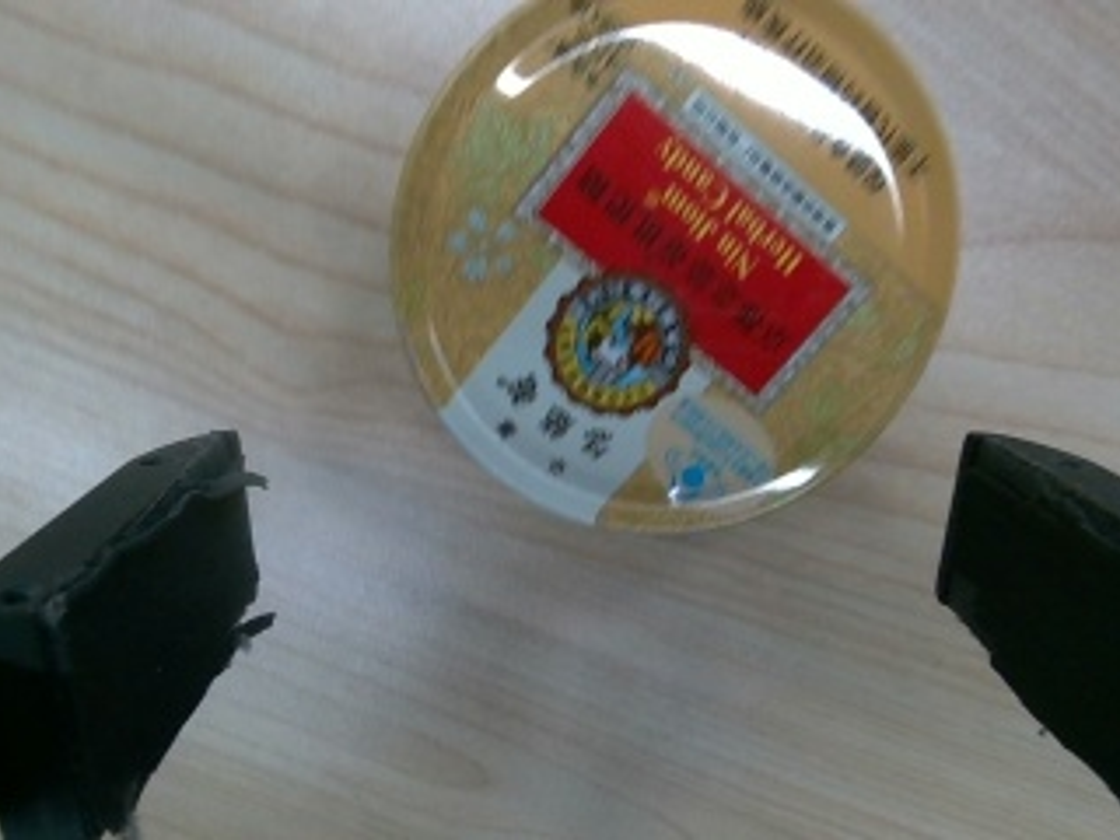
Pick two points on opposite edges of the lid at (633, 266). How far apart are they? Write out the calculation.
Real span ≈ 6.8 cm
Opposite edges: (397, 266), (953, 266)
Span in the image = 953 − 397 = 556 px
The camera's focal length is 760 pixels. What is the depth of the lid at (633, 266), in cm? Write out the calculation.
Distance = focal length × real span / span in the image = 760 × 6.8 / 556 = 9.3 cm
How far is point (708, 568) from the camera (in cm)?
13.0
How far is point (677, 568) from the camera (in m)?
0.13
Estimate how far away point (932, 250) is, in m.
0.09
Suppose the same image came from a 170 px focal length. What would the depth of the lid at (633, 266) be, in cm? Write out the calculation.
Distance = focal length × real span / span in the image = 170 × 6.8 / 556 = 2.1 cm
